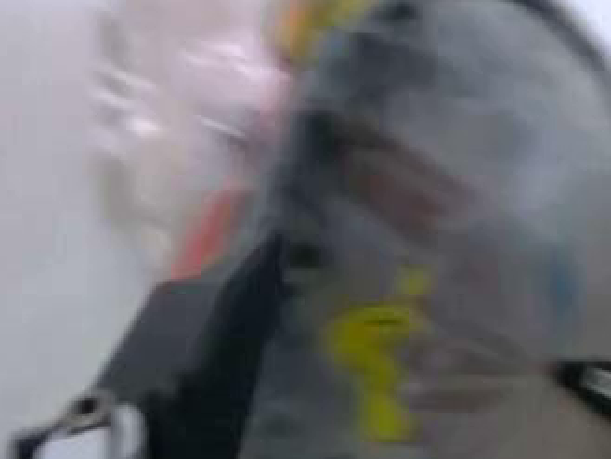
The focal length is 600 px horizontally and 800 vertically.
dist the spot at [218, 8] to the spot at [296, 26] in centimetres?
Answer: 6 centimeters
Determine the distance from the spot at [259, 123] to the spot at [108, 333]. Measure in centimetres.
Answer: 24 centimeters
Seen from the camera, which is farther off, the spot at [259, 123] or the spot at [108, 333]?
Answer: The spot at [108, 333]
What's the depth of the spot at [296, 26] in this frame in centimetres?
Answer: 45 centimeters
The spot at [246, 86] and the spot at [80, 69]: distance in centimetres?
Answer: 12 centimeters
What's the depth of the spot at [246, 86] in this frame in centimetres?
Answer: 46 centimeters
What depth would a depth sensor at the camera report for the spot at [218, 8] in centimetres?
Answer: 45 centimeters
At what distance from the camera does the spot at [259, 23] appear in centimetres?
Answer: 45 centimeters
